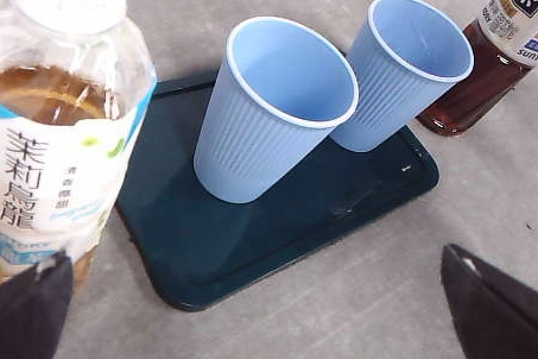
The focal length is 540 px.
fingertips to the jasmine bottle, forward component along the approach axis only in m? Just the number. Answer: 0.049
Do you need to move left to be aligned with the jasmine bottle? Answer: Yes.
Give the up/down error between the gripper's forward axis and the jasmine bottle, measured in the wrist camera view. [m] Answer: 0.021 up
